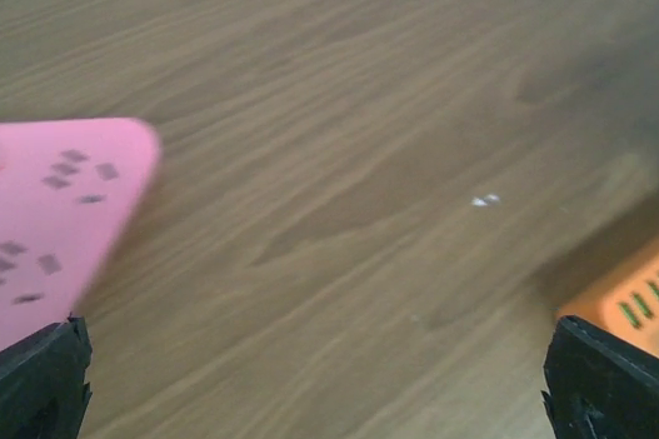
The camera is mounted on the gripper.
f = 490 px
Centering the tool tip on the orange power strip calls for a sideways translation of 6.3 in right.
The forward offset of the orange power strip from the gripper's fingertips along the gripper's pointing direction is 4.3 in.
